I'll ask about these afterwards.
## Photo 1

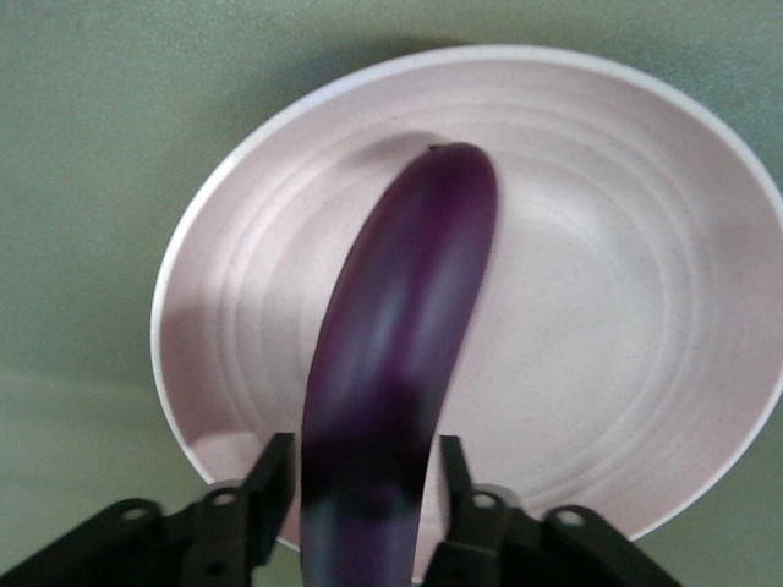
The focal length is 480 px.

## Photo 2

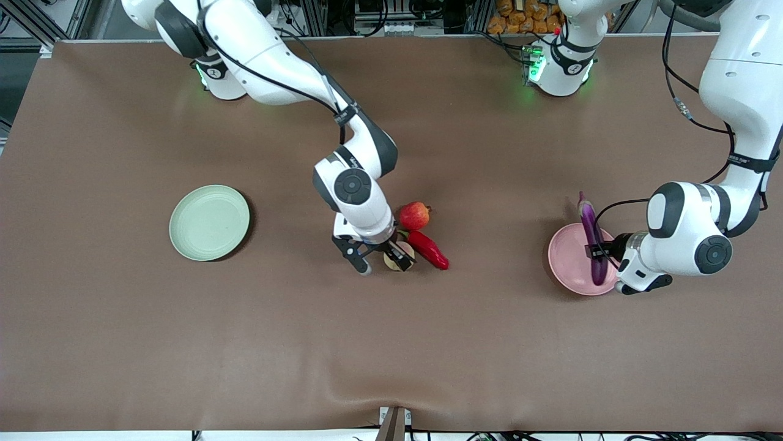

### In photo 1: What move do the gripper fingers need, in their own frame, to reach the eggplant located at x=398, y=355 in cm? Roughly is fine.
right: 1, up: 5, back: 4

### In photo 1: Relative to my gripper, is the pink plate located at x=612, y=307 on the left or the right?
right

